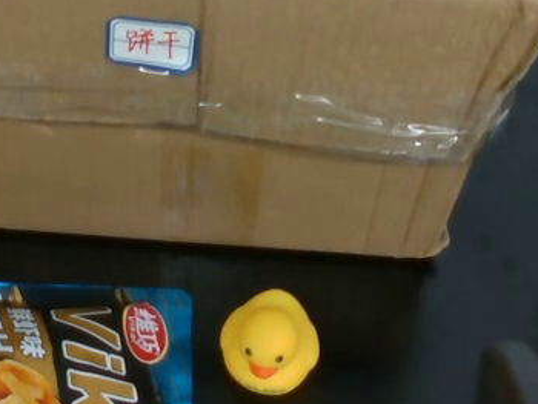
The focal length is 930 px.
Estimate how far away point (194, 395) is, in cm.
45.1
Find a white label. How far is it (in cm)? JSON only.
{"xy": [151, 45], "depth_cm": 39.2}
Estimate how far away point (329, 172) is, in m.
0.451
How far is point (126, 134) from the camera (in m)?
0.442
